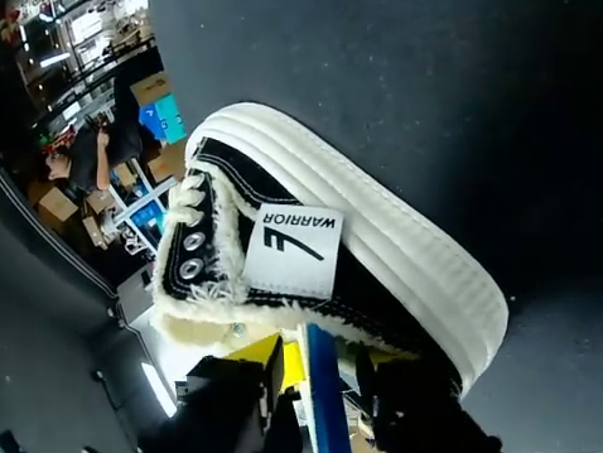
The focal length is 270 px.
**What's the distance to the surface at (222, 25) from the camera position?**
Roughly 5.5 inches from the viewpoint.

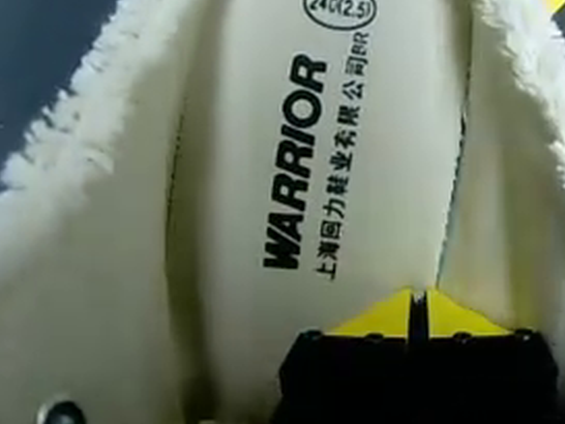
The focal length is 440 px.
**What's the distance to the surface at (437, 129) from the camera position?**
Roughly 3.6 inches from the viewpoint.

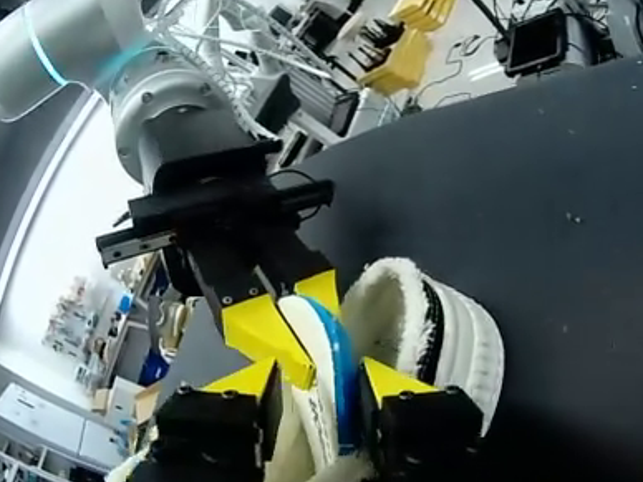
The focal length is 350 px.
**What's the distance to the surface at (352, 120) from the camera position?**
Roughly 67.6 inches from the viewpoint.

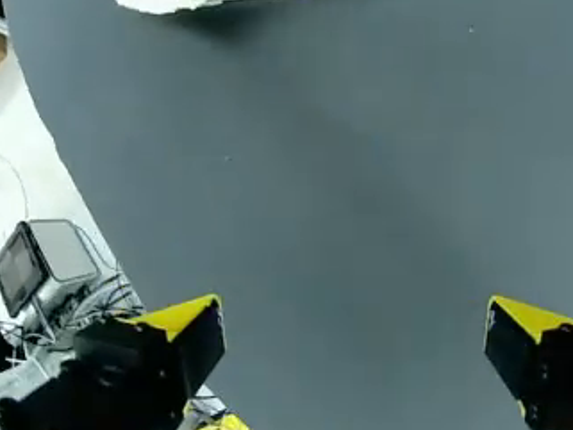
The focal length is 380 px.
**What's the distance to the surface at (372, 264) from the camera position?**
Roughly 12.5 inches from the viewpoint.

